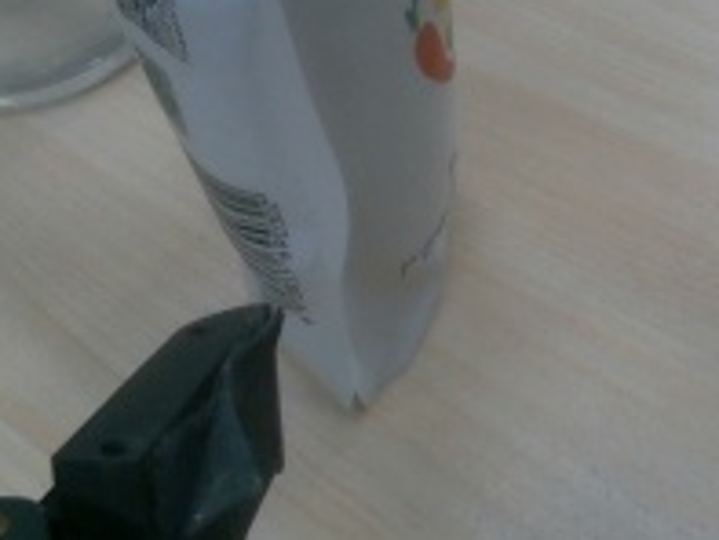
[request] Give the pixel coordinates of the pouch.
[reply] x=319, y=96
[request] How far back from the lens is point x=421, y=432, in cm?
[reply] It's roughly 15.1 centimeters from the lens.
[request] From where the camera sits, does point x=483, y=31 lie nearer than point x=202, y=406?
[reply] No
